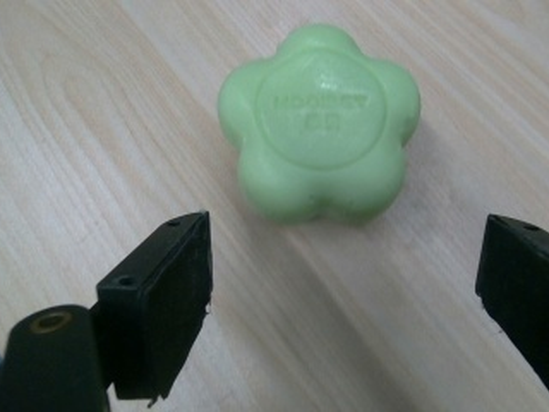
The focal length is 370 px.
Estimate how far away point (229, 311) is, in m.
0.13
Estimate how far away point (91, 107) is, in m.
0.15
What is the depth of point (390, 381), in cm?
13.0
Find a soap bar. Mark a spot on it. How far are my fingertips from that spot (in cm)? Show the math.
Where the fingertips would meet: pixel (337, 227), depth ≈ 11.2 cm
Soap bar: pixel (319, 103), depth ≈ 11.0 cm
Forward = object depth − fingertip depth = 11.0 − 11.2 = -0.2 cm
Right of the fingertips ≈ -0.5 cm
Down from the fingertips ≈ -3.7 cm
Total distance = √(forward² + right² + down²) = √((-0.2)² + (-0.5)² + (-3.7)²) = 3.7 cm
